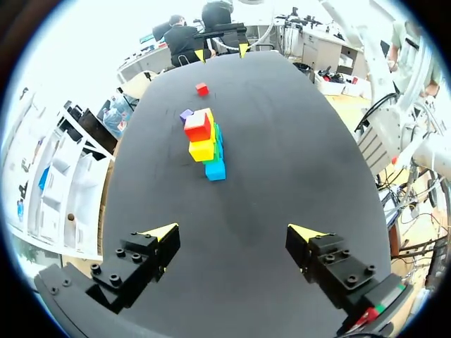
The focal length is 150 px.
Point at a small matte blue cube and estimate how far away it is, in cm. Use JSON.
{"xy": [215, 170], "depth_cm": 25.6}
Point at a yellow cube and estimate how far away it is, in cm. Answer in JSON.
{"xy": [201, 151], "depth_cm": 20.9}
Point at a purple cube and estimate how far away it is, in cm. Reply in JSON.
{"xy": [182, 115], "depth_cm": 34.2}
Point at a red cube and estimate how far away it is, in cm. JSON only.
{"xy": [198, 126], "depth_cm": 18.8}
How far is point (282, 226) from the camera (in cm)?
22.5
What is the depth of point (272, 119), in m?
0.33
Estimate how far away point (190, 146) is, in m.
0.21
